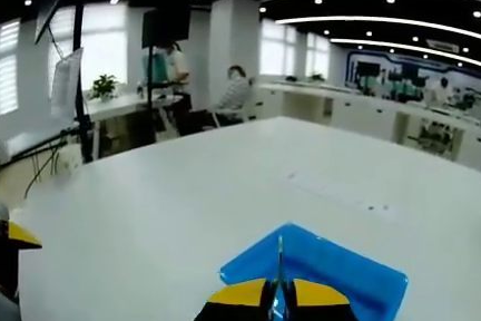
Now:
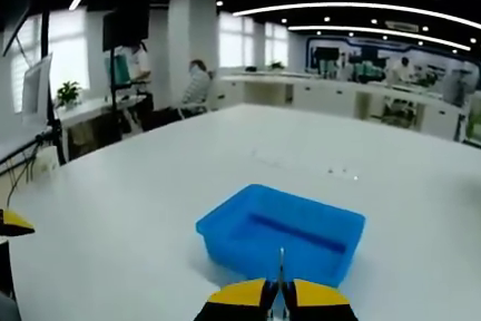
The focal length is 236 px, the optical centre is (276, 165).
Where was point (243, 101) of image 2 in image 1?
[281, 112]
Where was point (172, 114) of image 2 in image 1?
[207, 117]
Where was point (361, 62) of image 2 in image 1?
[401, 80]
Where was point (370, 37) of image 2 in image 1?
[410, 55]
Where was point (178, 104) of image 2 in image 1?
[214, 108]
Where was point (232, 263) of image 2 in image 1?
hidden
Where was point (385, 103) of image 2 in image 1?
[423, 125]
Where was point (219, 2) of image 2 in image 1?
[263, 9]
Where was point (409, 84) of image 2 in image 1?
[447, 106]
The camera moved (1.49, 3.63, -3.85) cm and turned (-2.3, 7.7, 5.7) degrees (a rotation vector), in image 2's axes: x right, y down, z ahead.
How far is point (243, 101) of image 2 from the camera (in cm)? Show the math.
In image 1: (281, 112)
Lens distortion: small
Without the rotation = (281, 112) rotated by (2.3, -7.7, -5.7) degrees = (243, 103)
Disparity in y = 103 − 101 = 2 px, too small to triangulate
Estimated depth ≈ 326.2 cm
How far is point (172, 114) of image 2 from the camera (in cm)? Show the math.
In image 1: (207, 117)
Lens distortion: too large to triangulate
Estimated depth ≈ 221.5 cm
